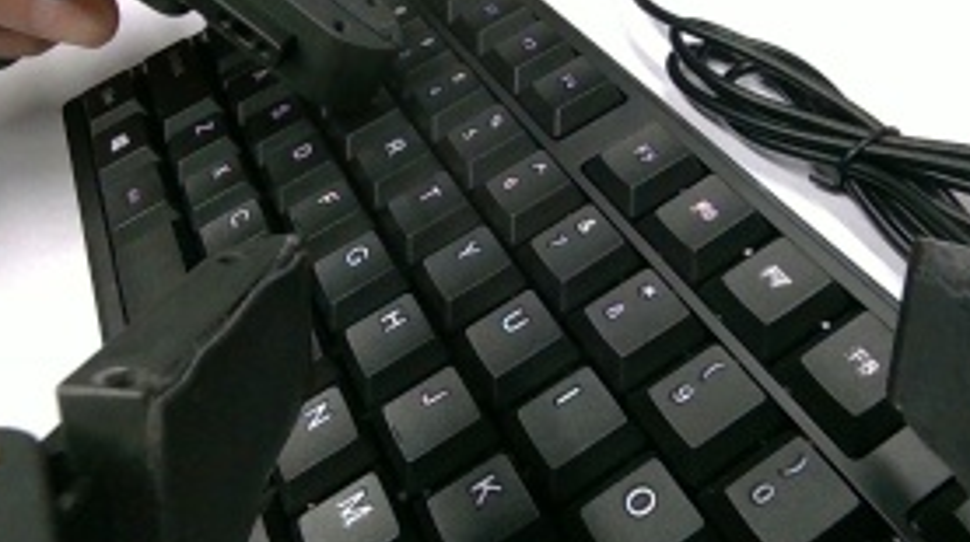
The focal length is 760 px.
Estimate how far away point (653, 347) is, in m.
0.126
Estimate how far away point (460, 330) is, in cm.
14.0
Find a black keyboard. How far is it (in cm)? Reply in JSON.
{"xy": [604, 452], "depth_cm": 11.7}
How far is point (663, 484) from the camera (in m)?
0.111
